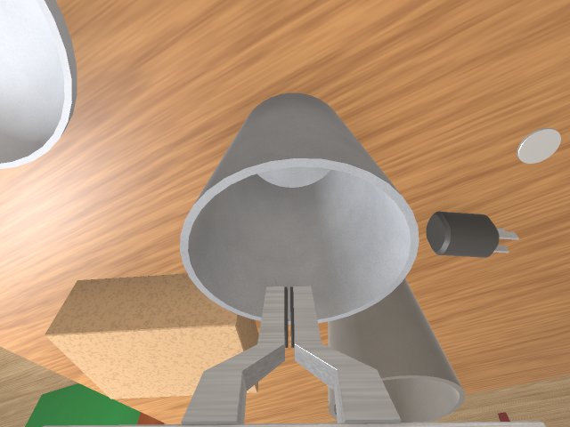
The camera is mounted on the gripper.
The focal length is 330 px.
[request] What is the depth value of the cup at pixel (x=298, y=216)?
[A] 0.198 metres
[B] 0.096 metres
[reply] A
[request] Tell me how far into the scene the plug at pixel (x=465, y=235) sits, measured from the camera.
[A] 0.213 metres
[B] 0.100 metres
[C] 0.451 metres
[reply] A
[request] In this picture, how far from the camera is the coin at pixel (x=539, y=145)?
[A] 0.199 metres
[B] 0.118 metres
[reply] A
